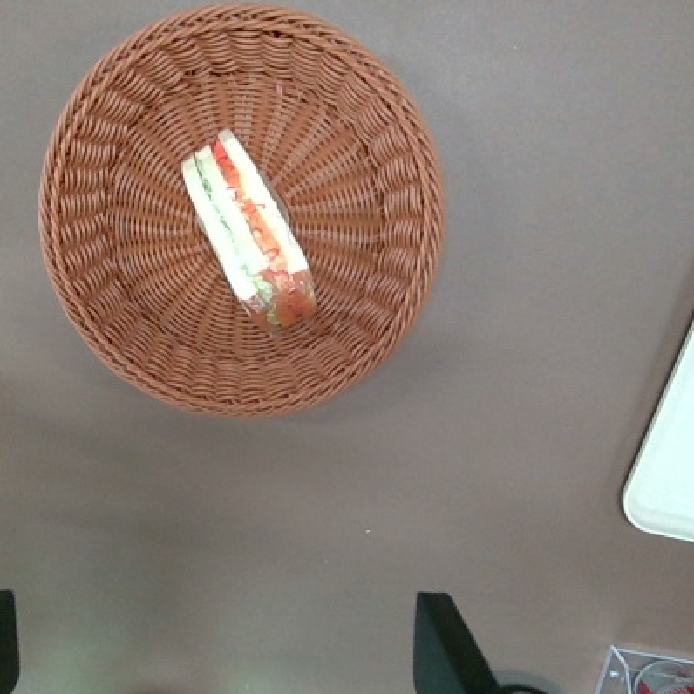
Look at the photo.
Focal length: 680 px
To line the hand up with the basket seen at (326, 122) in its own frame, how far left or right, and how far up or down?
The gripper should go 2.2 in right and 7.4 in up.
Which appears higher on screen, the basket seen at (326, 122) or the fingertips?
In the 2D image, the basket seen at (326, 122) appears higher than the fingertips.
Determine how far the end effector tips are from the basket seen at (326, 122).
16.8 in in a straight line.
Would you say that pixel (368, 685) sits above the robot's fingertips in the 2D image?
No.
